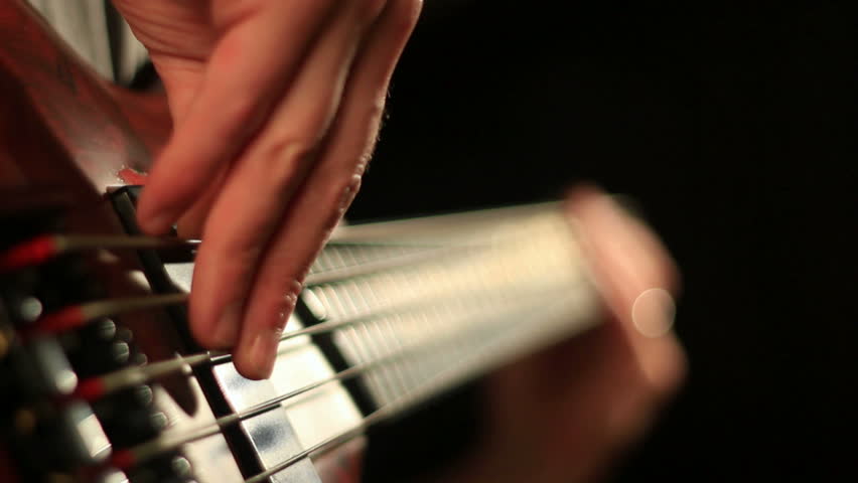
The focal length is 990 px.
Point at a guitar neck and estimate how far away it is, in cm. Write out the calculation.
Location: (448, 297)
Edges: (305, 323), (587, 271)
Size in pixels = √((587 - 305)² + (323 - 271)²) = 287 px
Physical size ≈ 20.0 cm
Distance = focal length · physical size / size in pixels = 990 · 20.0 / 287 = 69.0 cm
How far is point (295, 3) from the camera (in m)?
0.36
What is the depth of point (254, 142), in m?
0.37
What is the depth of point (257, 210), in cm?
36.7
